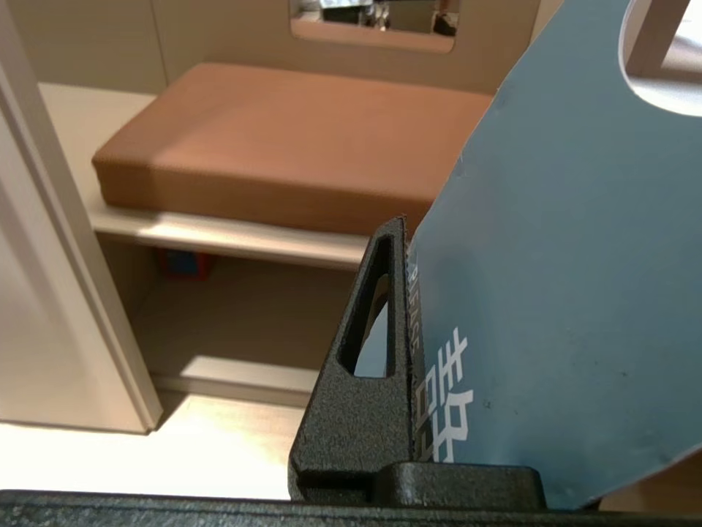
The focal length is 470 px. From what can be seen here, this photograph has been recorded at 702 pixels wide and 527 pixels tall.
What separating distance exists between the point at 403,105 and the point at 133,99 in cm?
58.8

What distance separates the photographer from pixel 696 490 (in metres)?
0.872

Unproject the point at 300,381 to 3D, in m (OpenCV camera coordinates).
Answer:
(-0.101, 0.239, 0.956)

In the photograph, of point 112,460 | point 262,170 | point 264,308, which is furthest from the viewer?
point 264,308

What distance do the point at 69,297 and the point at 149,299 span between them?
411mm

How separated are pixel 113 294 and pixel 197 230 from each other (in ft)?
0.525

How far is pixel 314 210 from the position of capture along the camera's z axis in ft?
2.339

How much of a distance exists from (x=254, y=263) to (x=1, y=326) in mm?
536

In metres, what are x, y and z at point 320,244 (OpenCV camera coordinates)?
(-0.046, -0.029, 0.719)

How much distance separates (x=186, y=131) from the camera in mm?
773

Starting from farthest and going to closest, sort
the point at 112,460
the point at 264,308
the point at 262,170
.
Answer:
the point at 264,308
the point at 112,460
the point at 262,170

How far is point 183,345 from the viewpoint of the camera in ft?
3.320

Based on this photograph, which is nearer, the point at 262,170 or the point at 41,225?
the point at 41,225

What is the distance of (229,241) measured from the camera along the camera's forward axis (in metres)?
0.720

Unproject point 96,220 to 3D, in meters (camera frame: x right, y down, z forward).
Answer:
(-0.389, -0.065, 0.739)

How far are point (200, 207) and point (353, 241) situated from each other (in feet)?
0.795

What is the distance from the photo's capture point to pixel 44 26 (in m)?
1.026

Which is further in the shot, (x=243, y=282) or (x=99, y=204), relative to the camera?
(x=243, y=282)

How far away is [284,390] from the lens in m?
0.949

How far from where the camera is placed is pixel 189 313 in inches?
42.03

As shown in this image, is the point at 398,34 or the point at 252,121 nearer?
the point at 252,121

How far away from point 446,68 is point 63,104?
797mm

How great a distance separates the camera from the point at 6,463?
869 millimetres
